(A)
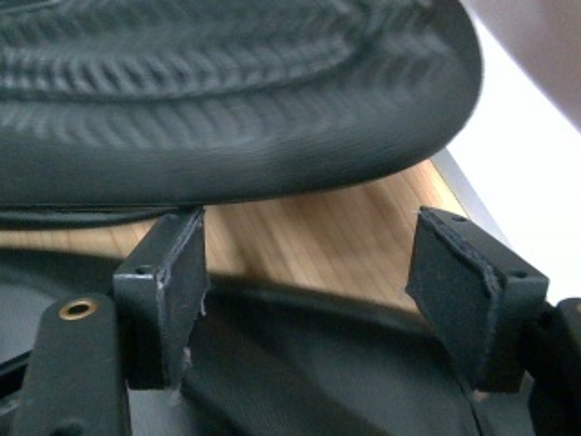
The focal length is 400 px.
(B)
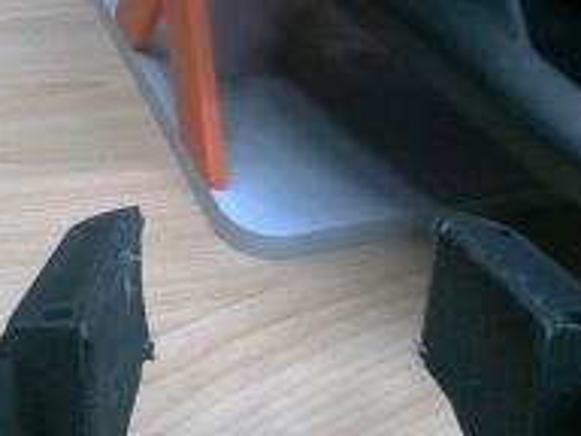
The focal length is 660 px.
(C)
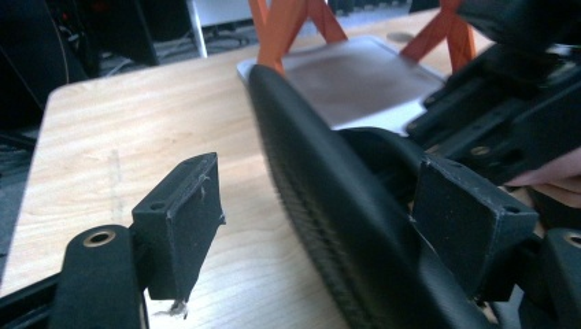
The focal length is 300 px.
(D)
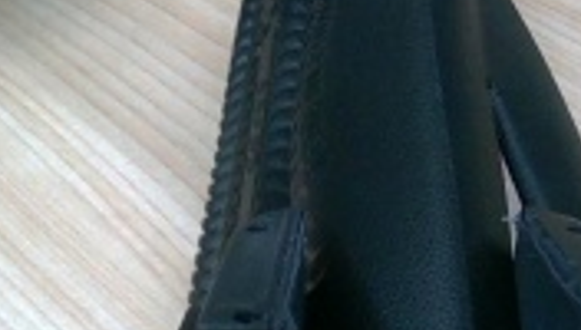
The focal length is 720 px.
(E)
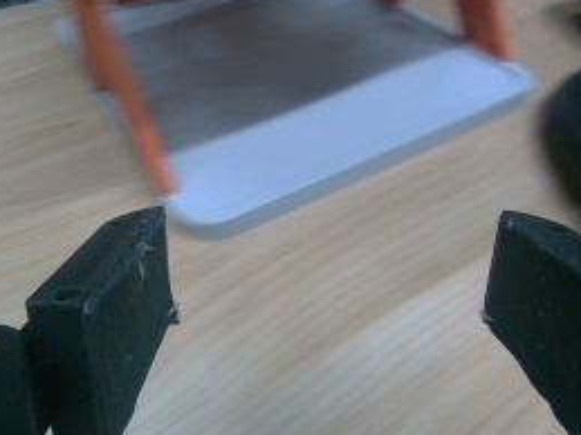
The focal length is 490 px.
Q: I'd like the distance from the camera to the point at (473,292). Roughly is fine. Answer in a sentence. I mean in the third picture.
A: The z-distance from the camera to the point at (473,292) is 7 cm.
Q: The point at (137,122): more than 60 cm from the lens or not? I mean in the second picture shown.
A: no
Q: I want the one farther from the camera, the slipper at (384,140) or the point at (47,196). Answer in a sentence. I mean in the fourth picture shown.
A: Ranking the slipper at (384,140) and the point at (47,196) by depth, the farther comes out as the point at (47,196).
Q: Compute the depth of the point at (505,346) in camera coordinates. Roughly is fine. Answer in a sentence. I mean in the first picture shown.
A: The point at (505,346) sits 7 cm from the camera.
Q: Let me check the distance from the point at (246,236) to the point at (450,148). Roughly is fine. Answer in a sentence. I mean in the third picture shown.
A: The 3D distance between the point at (246,236) and the point at (450,148) comes to 16 cm.
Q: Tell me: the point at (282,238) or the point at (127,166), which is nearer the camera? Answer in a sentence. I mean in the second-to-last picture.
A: Of the two, the point at (282,238) and the point at (127,166), the one nearest the camera is the point at (282,238).
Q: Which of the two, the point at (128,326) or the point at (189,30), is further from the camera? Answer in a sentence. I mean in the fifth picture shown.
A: Seen from the camera, of the point at (128,326) and the point at (189,30) the further one is the point at (189,30).
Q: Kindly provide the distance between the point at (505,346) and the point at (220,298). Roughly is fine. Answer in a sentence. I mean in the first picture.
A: The segment joining the point at (505,346) and the point at (220,298) has a length of 9 cm.
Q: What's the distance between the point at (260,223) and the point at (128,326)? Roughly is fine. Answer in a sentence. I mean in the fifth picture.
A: The distance of the point at (260,223) from the point at (128,326) is about 16 cm.
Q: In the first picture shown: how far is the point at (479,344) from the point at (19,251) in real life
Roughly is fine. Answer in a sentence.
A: As the crow flies, the point at (19,251) to the point at (479,344) is 13 cm.
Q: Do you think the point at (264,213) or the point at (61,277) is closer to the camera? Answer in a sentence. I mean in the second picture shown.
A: Comparing the point at (264,213) with the point at (61,277), the nearer to the camera is the point at (61,277).
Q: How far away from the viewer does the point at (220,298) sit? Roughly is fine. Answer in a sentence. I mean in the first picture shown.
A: In camera coordinates, the point at (220,298) has a depth of 14 cm.
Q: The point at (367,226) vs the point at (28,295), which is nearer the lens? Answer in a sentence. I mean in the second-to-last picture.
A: Looking at the point at (367,226) and the point at (28,295), the camera sits closer to the point at (367,226).
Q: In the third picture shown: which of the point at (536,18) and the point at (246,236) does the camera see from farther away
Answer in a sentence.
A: Of the point at (536,18) and the point at (246,236), the more remote from the camera is the point at (246,236).
